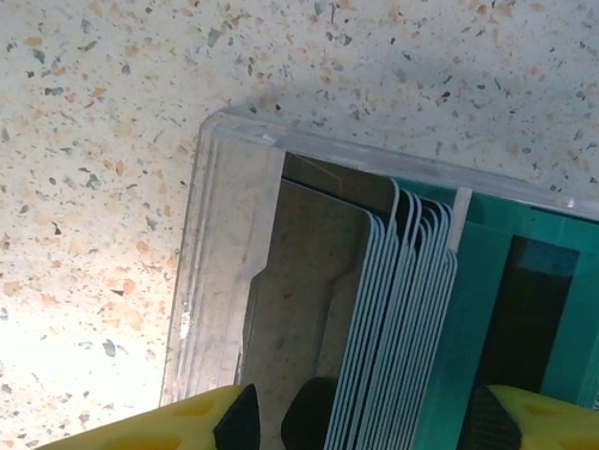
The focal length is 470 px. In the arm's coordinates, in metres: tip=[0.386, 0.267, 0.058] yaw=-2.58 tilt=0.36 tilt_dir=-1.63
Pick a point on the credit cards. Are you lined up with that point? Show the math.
Credit cards: pixel (393, 338)
Going straight down, the gripper lands at: (366, 408)
Offset right in the image ≈ 0.004 m
Offset up in the image ≈ 0.016 m
Image right, in the arm's axes = (cos(yaw), sin(yaw)) = (cos(-2.58), sin(-2.58)) = (-0.846, -0.533)
Image up, in the arm's axes = (-sin(yaw), cos(yaw)) = (0.533, -0.846)
Move = offset right · image right + offset up · image up = 0.004 · (-0.846, -0.533) + 0.016 · (0.533, -0.846) = (0.005, -0.016) m
Target = tip + move = (0.386, 0.267) + (0.005, -0.016) = (0.391, 0.251) m
Distance to move = √(0.005² + (-0.016)²) = 0.017 m
Lined up (within 0.02 m)? 0.017 < 0.02, so yes
